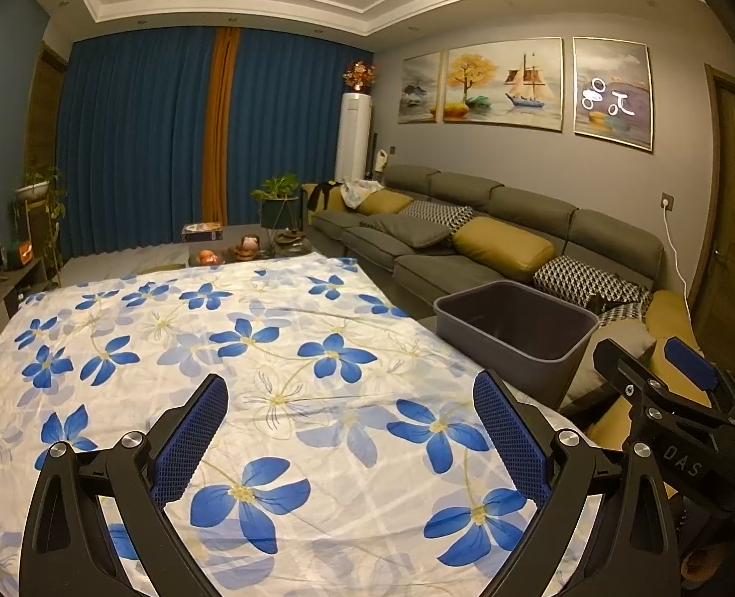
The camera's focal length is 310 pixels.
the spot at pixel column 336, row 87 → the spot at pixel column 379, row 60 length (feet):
2.2
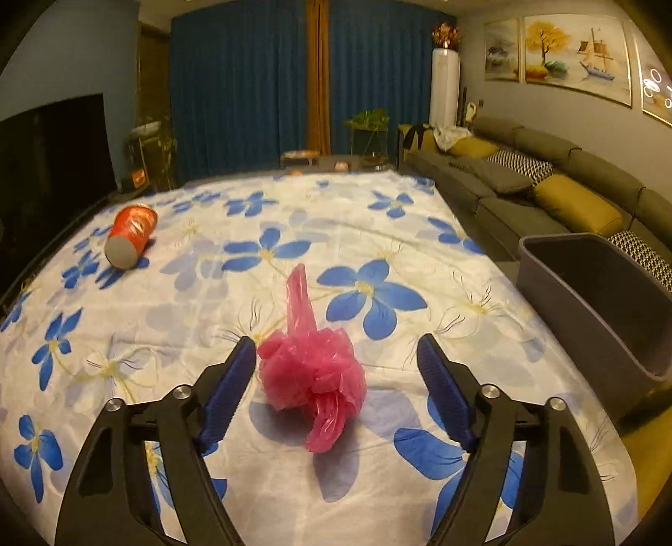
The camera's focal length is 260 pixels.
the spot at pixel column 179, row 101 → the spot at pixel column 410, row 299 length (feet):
11.5
